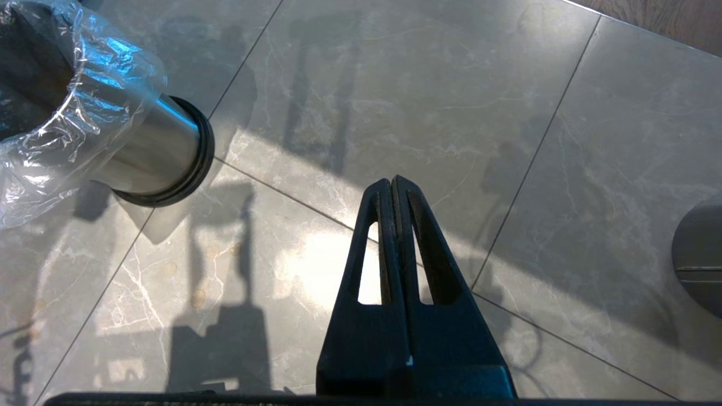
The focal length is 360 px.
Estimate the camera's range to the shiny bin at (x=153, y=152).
about 0.566 m

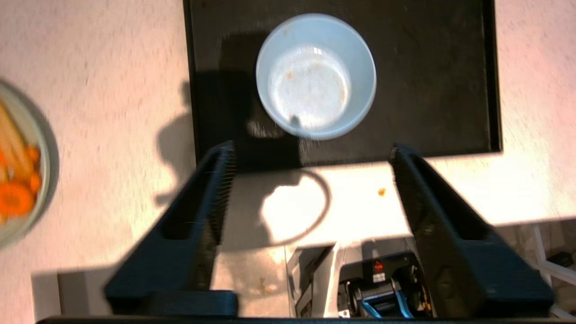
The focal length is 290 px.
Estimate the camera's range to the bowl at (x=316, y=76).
about 0.339 m

